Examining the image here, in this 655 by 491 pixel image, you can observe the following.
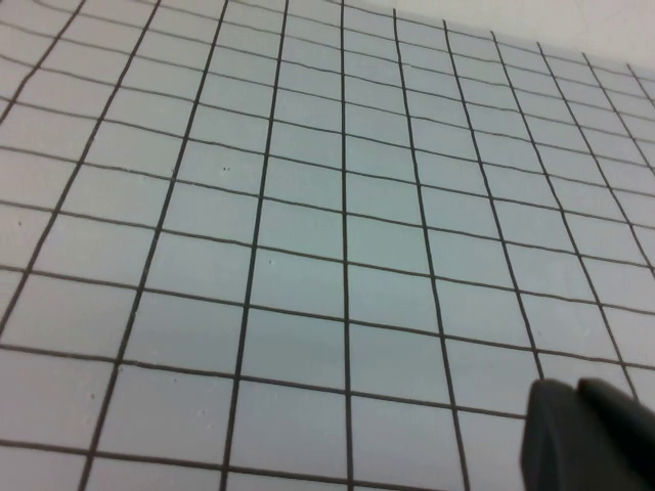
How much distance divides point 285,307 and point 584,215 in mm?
274

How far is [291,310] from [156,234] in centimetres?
8.7

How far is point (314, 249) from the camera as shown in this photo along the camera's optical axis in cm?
37.0

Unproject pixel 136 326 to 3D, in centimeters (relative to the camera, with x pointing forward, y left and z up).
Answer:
(30.0, 8.8, -3.6)

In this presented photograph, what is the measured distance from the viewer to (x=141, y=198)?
359 millimetres

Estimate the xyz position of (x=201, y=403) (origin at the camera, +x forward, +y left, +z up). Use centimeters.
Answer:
(28.3, 5.4, -6.9)

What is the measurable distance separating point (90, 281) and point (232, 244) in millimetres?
81

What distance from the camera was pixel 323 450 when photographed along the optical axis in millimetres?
284

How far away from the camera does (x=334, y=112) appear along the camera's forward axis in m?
0.48

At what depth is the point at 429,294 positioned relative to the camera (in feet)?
1.22

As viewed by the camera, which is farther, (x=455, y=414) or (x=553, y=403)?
(x=455, y=414)

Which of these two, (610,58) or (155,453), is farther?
(610,58)

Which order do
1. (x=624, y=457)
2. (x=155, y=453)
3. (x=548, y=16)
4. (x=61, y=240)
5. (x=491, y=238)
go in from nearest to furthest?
(x=624, y=457) → (x=155, y=453) → (x=61, y=240) → (x=491, y=238) → (x=548, y=16)

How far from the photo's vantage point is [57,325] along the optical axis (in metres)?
0.29

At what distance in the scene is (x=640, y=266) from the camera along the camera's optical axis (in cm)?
45.4

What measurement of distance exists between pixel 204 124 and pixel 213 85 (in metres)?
0.05

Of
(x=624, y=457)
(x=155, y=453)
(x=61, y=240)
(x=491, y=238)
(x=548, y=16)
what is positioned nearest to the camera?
(x=624, y=457)

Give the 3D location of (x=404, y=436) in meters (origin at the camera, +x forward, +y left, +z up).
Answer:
(0.300, -0.042, -0.089)

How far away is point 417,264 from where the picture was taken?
1.266 ft

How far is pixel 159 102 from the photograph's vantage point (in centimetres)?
42.5

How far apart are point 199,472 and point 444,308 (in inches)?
6.82

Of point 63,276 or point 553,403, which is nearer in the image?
point 553,403

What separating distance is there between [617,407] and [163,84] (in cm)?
40.2
